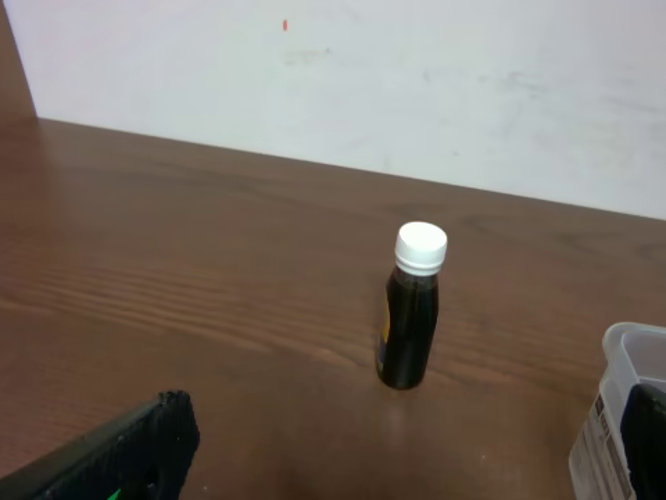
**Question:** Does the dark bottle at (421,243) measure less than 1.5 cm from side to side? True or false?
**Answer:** False

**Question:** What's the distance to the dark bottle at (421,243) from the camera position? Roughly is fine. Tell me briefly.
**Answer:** Somewhere near 26 cm.

